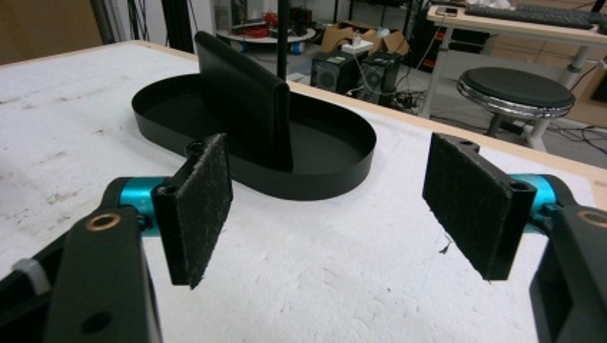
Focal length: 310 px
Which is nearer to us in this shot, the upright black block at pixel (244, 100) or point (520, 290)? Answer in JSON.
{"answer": "point (520, 290)"}
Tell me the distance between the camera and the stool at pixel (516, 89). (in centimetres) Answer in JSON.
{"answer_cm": 90.3}
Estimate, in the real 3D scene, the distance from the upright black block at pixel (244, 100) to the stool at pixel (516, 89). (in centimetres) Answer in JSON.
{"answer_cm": 92.2}
